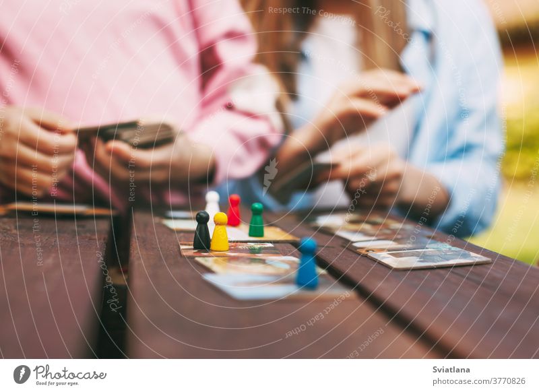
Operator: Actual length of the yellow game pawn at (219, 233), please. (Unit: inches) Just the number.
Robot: 0.9
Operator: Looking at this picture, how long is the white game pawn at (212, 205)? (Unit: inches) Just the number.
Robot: 1.1
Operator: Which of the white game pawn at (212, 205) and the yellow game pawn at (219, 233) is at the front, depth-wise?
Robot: yellow game pawn
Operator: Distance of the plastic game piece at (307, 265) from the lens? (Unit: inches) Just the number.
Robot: 17.0
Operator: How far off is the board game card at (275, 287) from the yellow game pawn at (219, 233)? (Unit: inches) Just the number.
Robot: 3.2
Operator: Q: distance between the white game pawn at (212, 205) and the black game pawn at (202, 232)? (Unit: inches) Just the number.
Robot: 3.2
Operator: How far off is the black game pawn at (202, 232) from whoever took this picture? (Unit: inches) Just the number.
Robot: 19.1
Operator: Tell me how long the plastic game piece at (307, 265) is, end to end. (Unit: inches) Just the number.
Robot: 1.1
